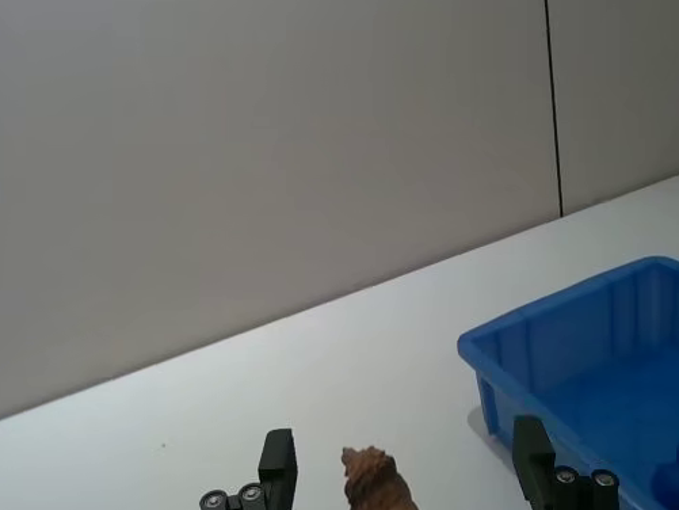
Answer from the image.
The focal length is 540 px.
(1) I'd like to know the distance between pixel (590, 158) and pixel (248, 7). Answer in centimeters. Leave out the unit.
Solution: 43.3
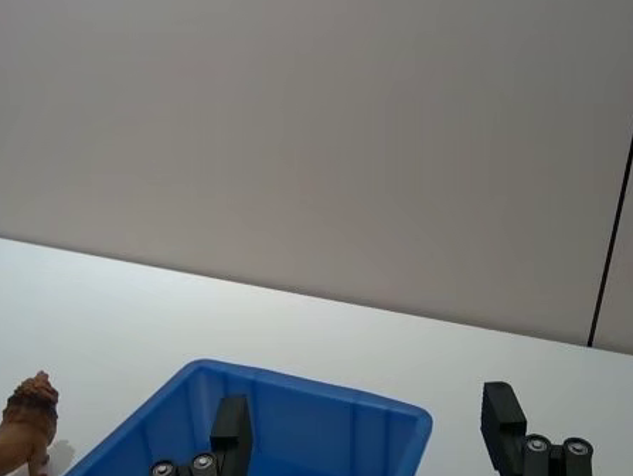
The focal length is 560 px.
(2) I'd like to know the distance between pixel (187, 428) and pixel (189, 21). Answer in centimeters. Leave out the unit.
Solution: 41.9
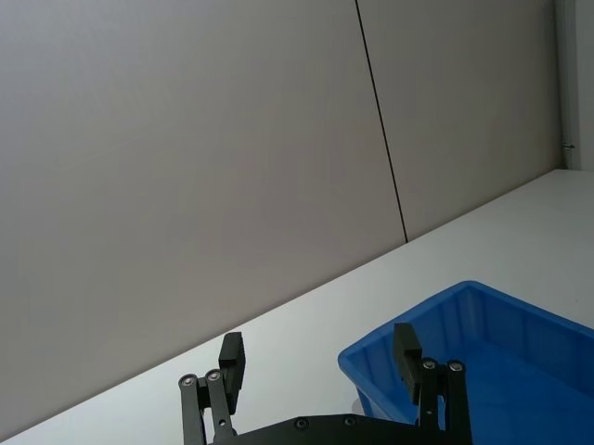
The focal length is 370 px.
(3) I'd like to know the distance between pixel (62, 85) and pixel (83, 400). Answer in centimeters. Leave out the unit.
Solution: 41.6
